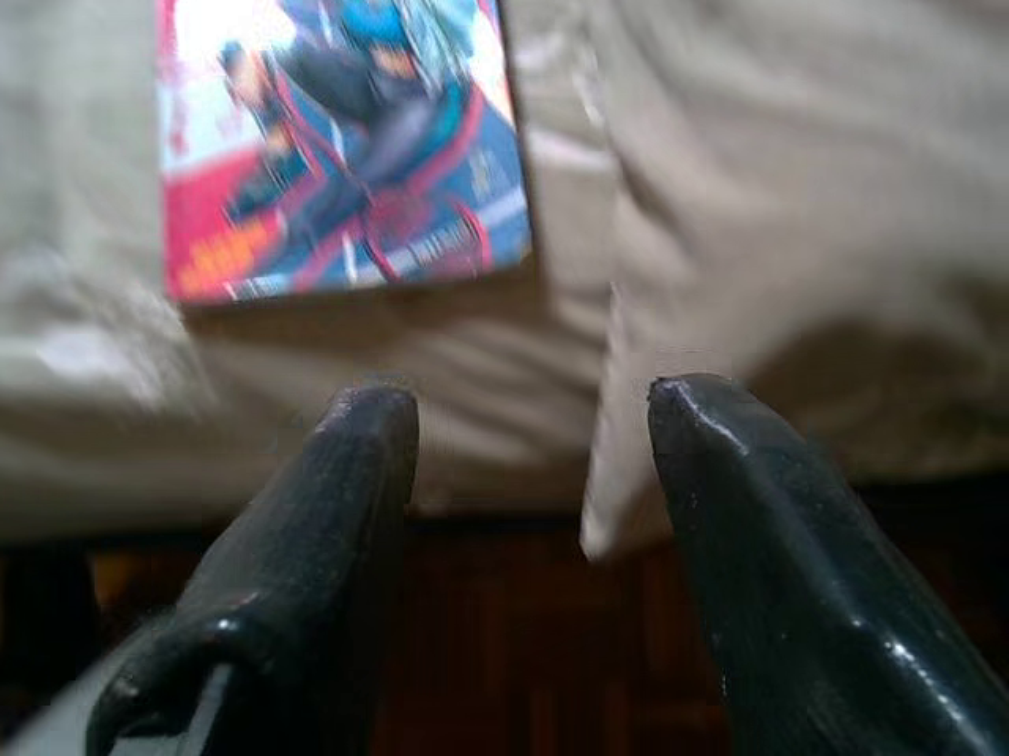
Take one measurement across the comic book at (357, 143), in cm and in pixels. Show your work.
Physical span ≈ 15.4 cm
Edge pixels: (160, 152), (515, 137)
Span in pixels = √((515 - 160)² + (152 - 137)²) = 355 px
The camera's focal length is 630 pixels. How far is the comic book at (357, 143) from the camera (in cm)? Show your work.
Depth = focal length × physical span / span in pixels = 630 × 15.4 / 355 = 27.3 cm
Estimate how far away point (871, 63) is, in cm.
19.0
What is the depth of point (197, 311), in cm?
26.6
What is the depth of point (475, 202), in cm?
27.1
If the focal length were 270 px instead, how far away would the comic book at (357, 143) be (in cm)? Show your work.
Depth = focal length × physical span / span in pixels = 270 × 15.4 / 355 = 11.7 cm
